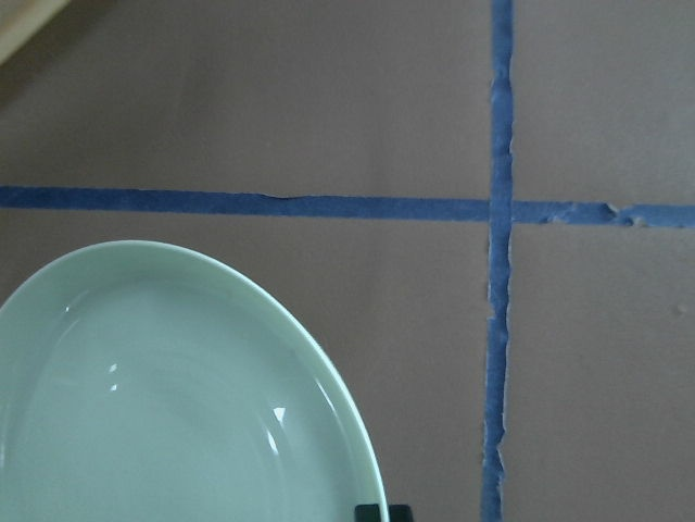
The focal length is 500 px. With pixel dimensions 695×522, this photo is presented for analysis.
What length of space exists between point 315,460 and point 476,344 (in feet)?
0.283

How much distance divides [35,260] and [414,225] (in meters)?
0.173

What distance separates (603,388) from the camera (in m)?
0.219

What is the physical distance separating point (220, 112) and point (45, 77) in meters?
0.083

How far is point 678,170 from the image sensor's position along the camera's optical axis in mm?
223

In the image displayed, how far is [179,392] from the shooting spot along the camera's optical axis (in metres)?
0.190

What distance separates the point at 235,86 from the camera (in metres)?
0.229

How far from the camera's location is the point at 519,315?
221 millimetres

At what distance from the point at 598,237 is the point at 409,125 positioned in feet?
0.318

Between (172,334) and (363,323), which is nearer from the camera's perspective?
(172,334)

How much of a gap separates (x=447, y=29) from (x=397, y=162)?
0.064m

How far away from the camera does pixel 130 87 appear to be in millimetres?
230

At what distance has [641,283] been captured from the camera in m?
0.221

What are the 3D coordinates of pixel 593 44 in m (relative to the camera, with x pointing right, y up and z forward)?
(0.110, 0.098, 0.225)

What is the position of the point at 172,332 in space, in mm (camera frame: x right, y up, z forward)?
(-66, -26, 190)

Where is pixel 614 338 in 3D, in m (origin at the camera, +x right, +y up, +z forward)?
(0.116, -0.033, 0.220)

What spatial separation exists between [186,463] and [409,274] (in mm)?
118

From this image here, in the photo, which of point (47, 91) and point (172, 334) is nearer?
point (172, 334)

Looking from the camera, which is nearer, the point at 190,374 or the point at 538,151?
the point at 190,374

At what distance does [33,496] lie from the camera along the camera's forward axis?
196 mm

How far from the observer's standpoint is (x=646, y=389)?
0.218 metres
